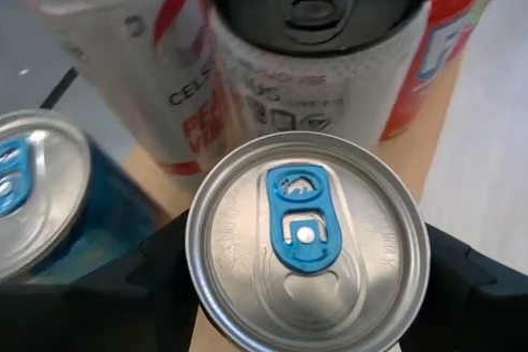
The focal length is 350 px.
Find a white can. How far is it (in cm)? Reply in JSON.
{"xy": [123, 13], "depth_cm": 10.6}
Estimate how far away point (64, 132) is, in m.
0.107
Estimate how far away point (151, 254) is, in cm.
7.3
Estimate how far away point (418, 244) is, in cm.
7.4
